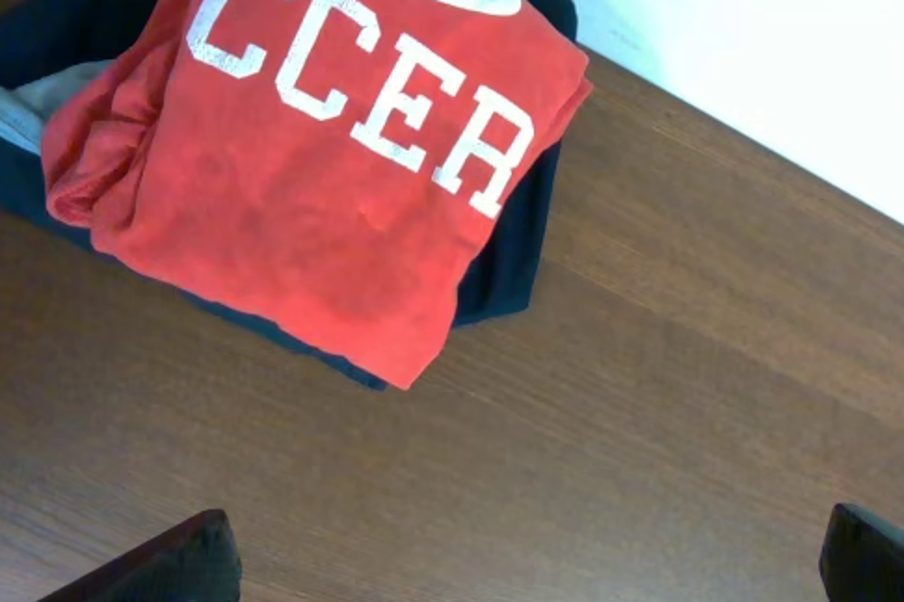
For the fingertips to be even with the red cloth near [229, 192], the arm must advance 18.4 cm.
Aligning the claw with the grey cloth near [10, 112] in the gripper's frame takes 23.5 cm left and 4.1 cm up.
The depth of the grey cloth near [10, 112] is 26.8 cm.
